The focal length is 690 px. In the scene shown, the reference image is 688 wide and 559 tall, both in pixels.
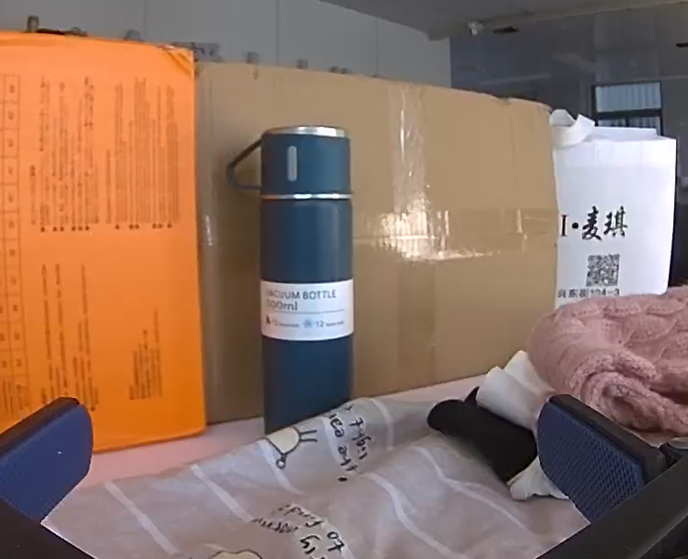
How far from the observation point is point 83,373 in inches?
17.22

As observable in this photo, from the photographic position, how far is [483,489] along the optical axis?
0.352 metres

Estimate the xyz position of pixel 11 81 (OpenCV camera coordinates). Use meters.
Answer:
(-0.214, -0.125, 0.393)

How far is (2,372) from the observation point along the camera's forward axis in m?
0.403

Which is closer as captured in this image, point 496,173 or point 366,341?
point 366,341

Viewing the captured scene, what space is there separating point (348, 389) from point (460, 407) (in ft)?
0.364

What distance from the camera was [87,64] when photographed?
0.425 metres

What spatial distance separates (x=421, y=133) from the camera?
0.608 metres

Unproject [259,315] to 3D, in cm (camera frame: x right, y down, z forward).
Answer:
(-6.5, 2.8, 52.5)

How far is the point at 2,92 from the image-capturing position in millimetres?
391

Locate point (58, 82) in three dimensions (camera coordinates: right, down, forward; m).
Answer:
(-0.188, -0.128, 0.414)

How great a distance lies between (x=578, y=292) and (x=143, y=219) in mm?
583

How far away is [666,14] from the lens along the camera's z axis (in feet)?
16.226

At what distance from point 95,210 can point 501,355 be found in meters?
0.427

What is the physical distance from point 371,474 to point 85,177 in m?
0.265

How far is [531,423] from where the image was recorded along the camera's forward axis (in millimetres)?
384

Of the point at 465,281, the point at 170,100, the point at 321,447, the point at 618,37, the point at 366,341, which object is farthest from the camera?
the point at 618,37

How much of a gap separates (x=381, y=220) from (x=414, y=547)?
0.338 meters

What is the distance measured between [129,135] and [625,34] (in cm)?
590.6

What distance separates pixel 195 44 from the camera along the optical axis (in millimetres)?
4455

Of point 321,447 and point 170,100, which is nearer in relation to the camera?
point 321,447

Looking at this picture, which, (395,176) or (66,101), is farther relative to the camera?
(395,176)

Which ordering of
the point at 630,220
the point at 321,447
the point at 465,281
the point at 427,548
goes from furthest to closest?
the point at 630,220 > the point at 465,281 > the point at 321,447 > the point at 427,548
